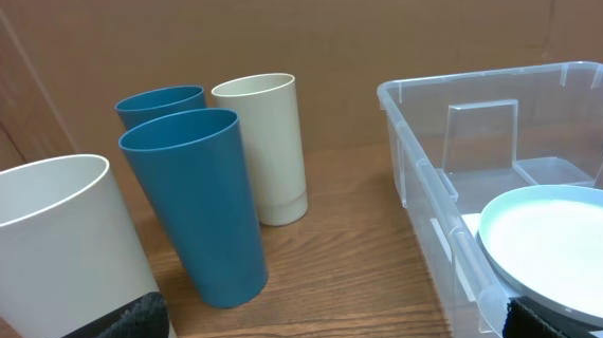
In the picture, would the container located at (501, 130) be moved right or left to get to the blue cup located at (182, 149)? left
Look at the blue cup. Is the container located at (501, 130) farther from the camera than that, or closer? farther
